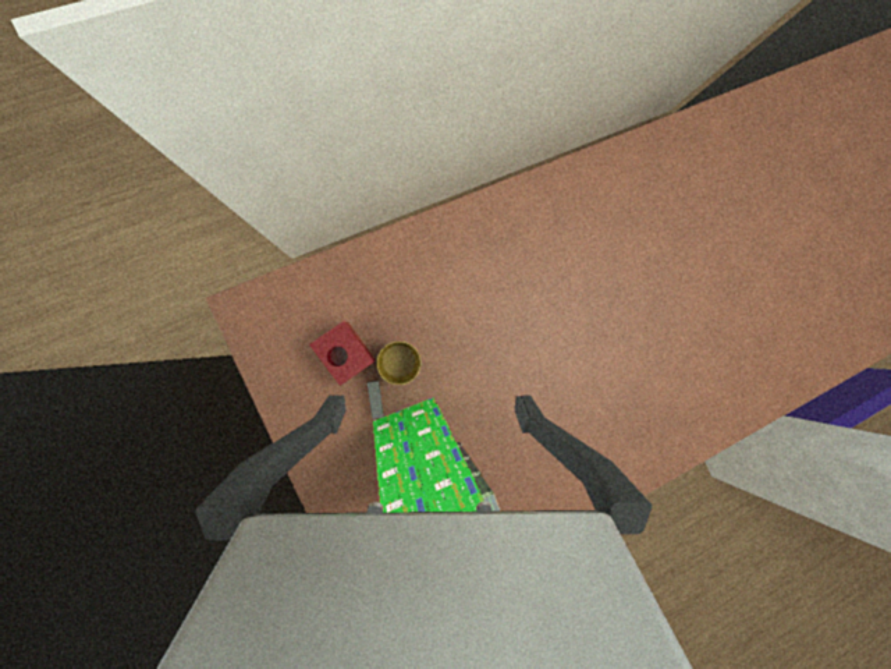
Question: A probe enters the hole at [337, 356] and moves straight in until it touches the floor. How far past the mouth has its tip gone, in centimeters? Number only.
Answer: 3

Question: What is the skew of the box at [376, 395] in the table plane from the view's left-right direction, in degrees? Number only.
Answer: 81

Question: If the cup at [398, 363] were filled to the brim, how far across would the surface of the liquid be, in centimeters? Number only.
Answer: 6

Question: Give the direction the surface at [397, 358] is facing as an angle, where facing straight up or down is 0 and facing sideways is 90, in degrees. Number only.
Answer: 0

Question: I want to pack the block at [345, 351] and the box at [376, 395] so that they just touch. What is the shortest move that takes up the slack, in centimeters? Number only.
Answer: 2

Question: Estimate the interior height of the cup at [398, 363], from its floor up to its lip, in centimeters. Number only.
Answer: 5

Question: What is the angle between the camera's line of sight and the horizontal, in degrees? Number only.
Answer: 82

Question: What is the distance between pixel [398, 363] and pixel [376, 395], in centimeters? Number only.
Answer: 6

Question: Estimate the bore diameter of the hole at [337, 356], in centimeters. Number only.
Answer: 3

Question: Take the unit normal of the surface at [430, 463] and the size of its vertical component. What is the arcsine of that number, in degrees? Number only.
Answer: 17

